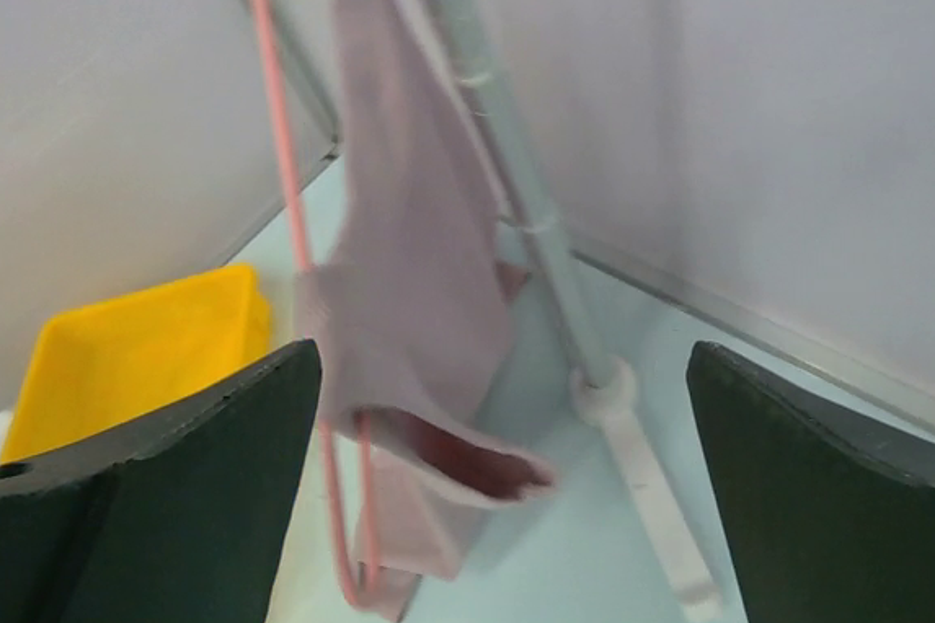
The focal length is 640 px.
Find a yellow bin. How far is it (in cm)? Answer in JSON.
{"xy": [126, 356], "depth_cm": 70.5}
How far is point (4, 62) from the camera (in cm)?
56.9
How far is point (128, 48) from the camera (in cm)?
64.0
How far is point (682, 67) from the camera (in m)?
0.409
